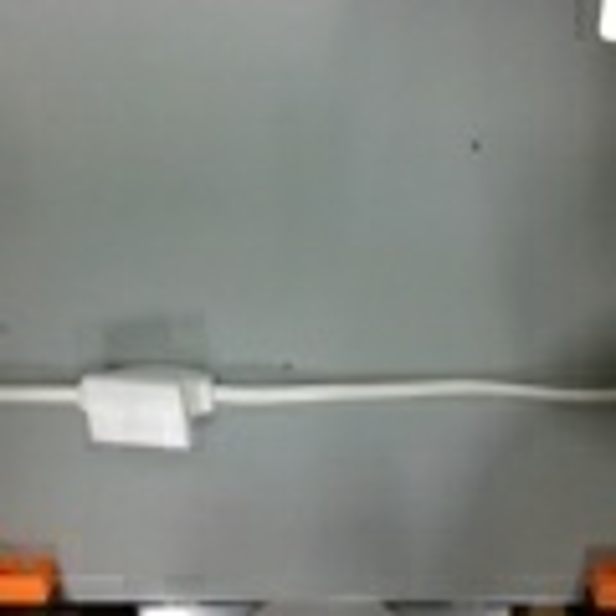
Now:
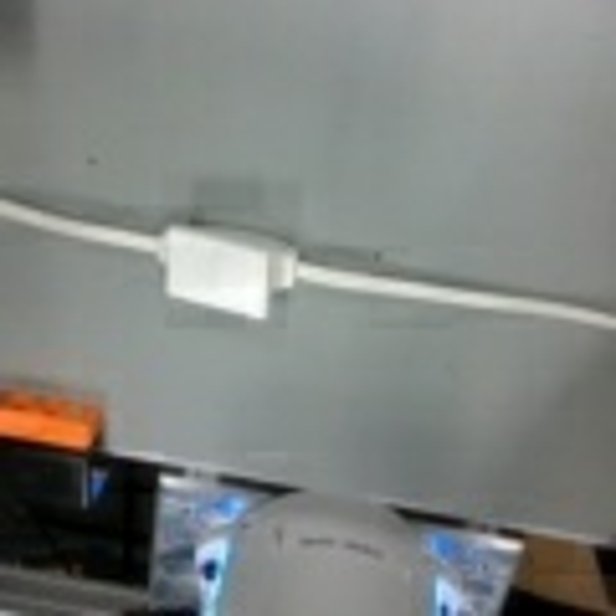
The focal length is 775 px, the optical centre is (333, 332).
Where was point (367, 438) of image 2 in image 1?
[316, 540]
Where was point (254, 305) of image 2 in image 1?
[174, 436]
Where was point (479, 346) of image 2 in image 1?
[402, 433]
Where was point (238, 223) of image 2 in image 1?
[151, 360]
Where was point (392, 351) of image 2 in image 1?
[322, 452]
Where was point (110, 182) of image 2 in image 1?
[24, 344]
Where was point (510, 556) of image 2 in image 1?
out of view
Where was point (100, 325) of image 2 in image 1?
[39, 478]
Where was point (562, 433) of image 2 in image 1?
[499, 502]
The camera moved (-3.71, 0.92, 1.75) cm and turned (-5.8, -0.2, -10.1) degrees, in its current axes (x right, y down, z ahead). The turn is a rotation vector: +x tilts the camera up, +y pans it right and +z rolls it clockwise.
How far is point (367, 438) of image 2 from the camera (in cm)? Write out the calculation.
In image 1: (316, 540)
Lens distortion: small
With the camera's turn undone = (316, 540) rotated by (5.8, 0.2, 10.1) degrees = (290, 452)
Shift in x = 290 - 367 = -77 px
Pixels from centre = 290 - 333 = -43 px
Depth = (focal length * move right - pixels from centre * move ahead) / shift = (775 * (-3.71) - (-43) * 1.75) / (-77) = (-2875.25 - (-75.25)) / (-77) = -2800 / (-77) = 36.4 cm
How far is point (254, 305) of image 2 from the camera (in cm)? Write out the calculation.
In image 1: (174, 436)
Lens distortion: small
With the camera's turn undone = (174, 436) rotated by (5.8, 0.2, 10.1) degrees = (169, 328)
Shift in x = 169 - 254 = -85 px
Pixels from centre = 169 - 333 = -164 px
Depth = (focal length * move right - pixels from centre * move ahead) / shift = (775 * (-3.71) - (-164) * 1.75) / (-85) = (-2875.25 - (-287)) / (-85) = -2588.25 / (-85) = 30.4 cm
